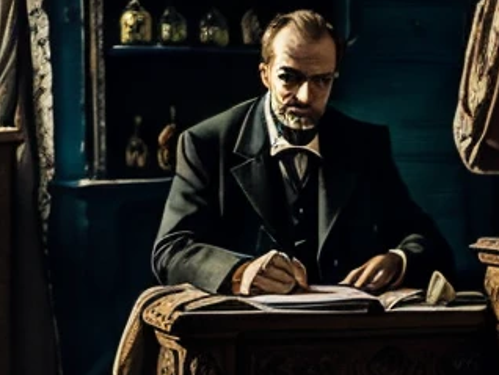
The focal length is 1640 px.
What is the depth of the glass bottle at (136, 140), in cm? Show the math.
Edge pixels: (137, 115), (136, 173)
Physical size ≈ 20.6 cm
Apparent size = √((137 − 136)² + (173 − 115)²) = 58 px
Depth = focal length × physical size / apparent size = 1640 × 20.6 / 58 = 582.5 cm
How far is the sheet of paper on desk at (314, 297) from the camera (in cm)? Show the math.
Edge pixels: (246, 298), (378, 299)
Physical size ≈ 31.3 cm
Apparent size = √((378 − 246)² + (299 − 298)²) = 132 px
Depth = focal length × physical size / apparent size = 1640 × 31.3 / 132 = 388.9 cm
